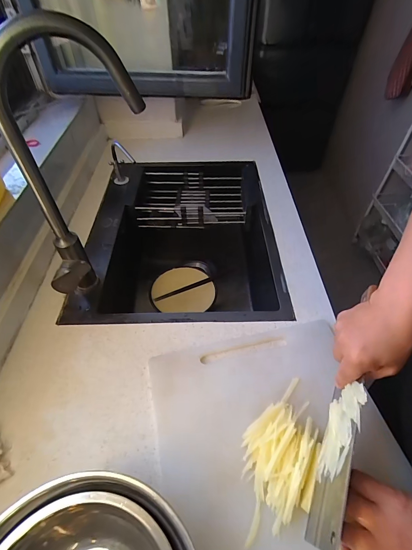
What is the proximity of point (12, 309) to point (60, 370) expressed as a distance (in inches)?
6.32

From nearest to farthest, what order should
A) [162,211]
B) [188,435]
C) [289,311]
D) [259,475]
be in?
[259,475] < [188,435] < [289,311] < [162,211]

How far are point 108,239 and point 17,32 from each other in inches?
17.19

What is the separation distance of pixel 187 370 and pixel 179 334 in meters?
0.080

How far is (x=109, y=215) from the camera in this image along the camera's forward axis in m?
0.776

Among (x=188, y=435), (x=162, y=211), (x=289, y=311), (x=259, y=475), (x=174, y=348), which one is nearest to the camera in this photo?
(x=259, y=475)

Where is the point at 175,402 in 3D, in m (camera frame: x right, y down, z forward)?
(-0.046, 0.191, 0.432)

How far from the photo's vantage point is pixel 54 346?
0.517m

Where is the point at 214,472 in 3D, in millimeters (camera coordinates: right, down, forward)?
(11, 259, 379)

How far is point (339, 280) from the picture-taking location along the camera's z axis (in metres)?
1.831

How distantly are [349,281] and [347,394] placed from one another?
1.657 metres

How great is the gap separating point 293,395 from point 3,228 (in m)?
0.610

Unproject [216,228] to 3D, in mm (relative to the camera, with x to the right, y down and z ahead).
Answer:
(32, -141, 866)

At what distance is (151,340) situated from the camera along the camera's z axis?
1.715ft

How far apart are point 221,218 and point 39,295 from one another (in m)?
0.509

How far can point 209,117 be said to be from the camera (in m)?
1.188

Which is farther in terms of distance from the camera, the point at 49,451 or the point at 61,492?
the point at 49,451

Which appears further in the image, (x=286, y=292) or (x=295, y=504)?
(x=286, y=292)

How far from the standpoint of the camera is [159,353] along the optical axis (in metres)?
0.505

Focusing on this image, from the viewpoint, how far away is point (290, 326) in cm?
53.6

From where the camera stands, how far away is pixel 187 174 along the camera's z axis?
934mm

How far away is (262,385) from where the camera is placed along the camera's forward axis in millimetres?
456
